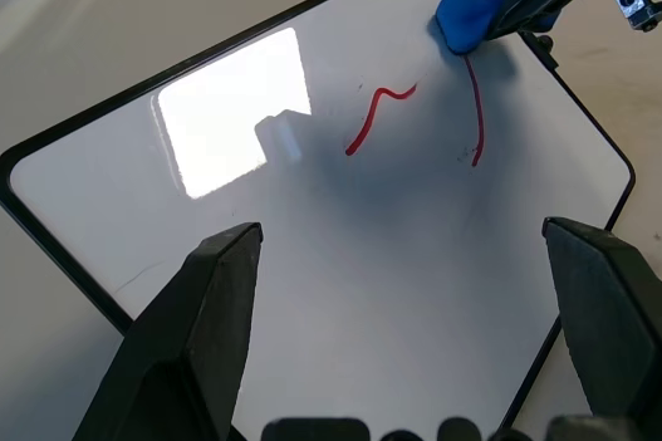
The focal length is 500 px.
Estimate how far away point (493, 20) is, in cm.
29.1
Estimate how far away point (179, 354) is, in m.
0.075
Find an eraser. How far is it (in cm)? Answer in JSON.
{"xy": [465, 19], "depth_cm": 29.0}
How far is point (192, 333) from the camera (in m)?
0.079
